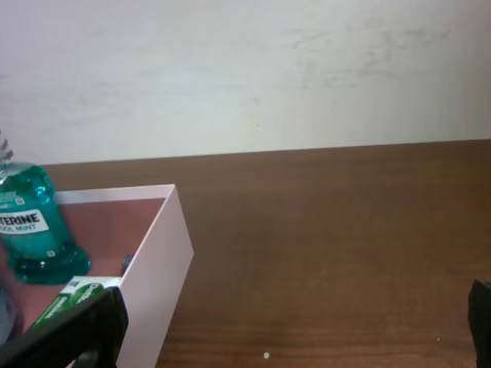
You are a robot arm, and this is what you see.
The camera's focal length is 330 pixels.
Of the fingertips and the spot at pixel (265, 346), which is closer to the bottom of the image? the spot at pixel (265, 346)
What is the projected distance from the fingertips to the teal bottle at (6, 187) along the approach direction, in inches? 7.5in
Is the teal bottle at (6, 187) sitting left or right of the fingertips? left
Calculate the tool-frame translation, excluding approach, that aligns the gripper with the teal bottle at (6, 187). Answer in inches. left: 9.7in, down: 2.1in
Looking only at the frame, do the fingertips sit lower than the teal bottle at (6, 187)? yes
